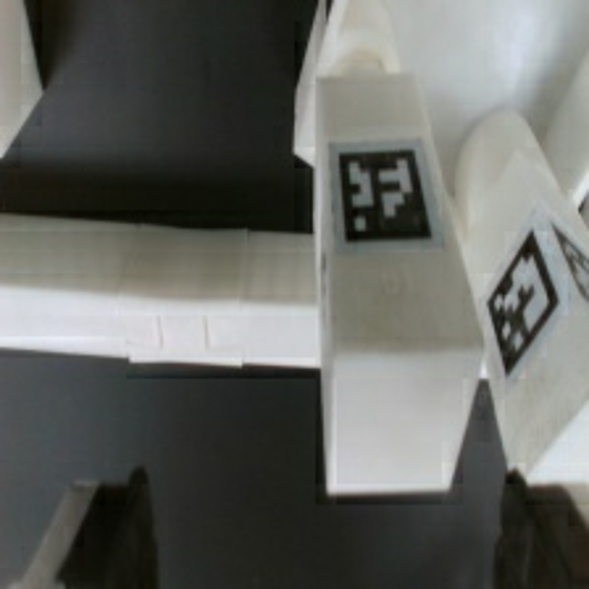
Relative to the camera, is pixel column 17, row 435 nearer than pixel column 277, row 209?
A. No B. Yes
A. No
How far is pixel column 6, row 485 away from pixel column 17, row 435?
A. 3 cm B. 5 cm
A. 3 cm
What depth does the camera see pixel column 272, row 482 at?
A. 27 cm B. 16 cm
A. 27 cm
Depth of pixel column 201, row 138 from the viewer?
A. 10 cm B. 18 cm
B. 18 cm
Compared to pixel column 153, row 316, how much farther from the lens is pixel column 6, row 485?
A. 10 cm B. 20 cm
A. 10 cm
Find the depth of pixel column 224, row 64.
A. 17 cm B. 27 cm C. 42 cm
A. 17 cm
